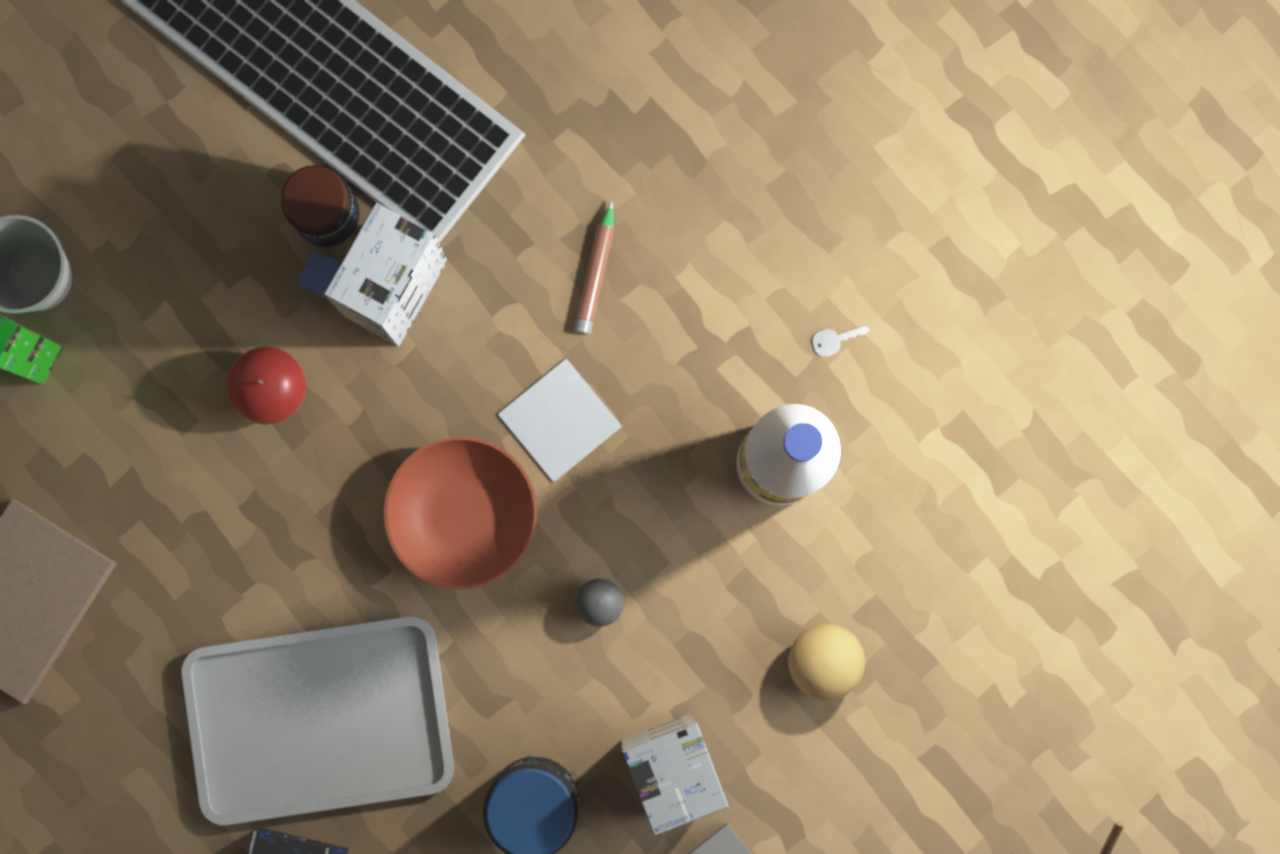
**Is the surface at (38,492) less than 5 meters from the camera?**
yes

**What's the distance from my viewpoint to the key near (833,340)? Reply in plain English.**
Looks like 2.36 meters.

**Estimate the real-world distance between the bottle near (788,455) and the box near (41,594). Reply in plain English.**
roughly 0.70 meters

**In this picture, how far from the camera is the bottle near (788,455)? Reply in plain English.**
2.07 meters from the camera.

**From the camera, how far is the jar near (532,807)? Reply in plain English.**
2.19 meters, roughly.

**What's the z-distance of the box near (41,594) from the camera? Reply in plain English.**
Looks like 2.32 meters.

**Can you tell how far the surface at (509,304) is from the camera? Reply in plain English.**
2.36 meters, roughly.

